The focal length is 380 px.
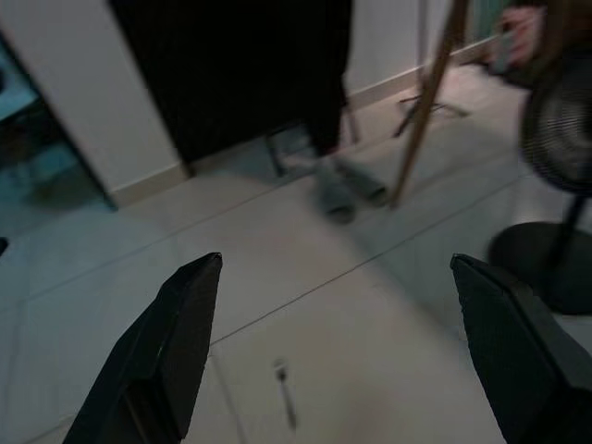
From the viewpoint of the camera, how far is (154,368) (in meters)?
0.068

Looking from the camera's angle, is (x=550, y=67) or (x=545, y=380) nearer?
(x=545, y=380)

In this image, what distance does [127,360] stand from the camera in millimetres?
68

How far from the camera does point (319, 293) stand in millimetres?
1113

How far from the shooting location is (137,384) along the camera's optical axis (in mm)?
66

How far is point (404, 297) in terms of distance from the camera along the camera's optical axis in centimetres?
102.9

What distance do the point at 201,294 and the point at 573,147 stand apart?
949mm

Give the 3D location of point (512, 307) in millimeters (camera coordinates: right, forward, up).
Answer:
(43, 77, -19)

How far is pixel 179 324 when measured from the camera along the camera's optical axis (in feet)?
0.261

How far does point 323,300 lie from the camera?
1.092 metres

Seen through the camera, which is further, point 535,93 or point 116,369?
point 535,93

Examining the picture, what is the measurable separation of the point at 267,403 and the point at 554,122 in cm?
89.4

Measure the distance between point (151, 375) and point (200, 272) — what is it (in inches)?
1.45

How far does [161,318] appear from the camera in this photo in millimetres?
78

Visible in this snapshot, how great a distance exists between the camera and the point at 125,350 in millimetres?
71

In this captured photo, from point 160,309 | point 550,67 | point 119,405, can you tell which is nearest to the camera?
point 119,405

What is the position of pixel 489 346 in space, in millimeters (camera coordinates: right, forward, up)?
(45, 89, -31)

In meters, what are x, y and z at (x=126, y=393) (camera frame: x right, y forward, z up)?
(-0.028, 0.064, -0.030)

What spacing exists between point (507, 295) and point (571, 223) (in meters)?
1.033

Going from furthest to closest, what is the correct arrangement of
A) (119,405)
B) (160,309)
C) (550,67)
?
(550,67)
(160,309)
(119,405)

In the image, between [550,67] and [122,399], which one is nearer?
[122,399]

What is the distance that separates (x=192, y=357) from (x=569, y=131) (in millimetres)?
964

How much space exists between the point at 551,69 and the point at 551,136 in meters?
0.137
